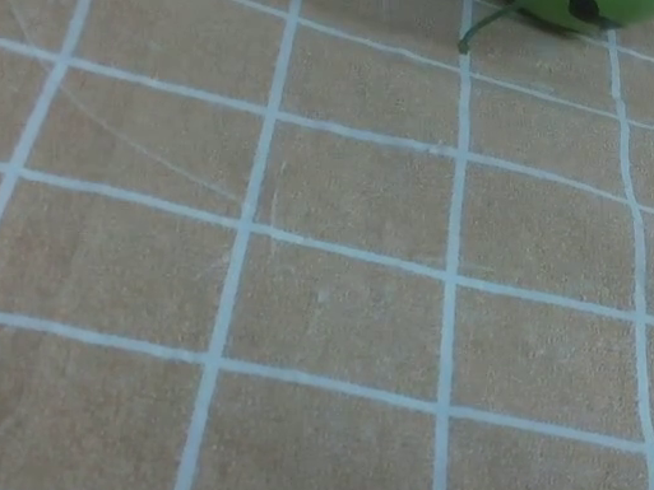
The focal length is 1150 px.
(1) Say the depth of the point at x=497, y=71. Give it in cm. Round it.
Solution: 32 cm.
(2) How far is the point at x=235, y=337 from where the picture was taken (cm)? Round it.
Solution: 24 cm.
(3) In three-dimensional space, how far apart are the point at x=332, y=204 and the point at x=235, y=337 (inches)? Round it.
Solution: 2 in.
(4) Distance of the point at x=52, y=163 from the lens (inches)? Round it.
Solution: 10 in.
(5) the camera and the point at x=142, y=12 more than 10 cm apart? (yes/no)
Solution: Yes.
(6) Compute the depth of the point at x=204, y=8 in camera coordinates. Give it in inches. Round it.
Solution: 12 in.
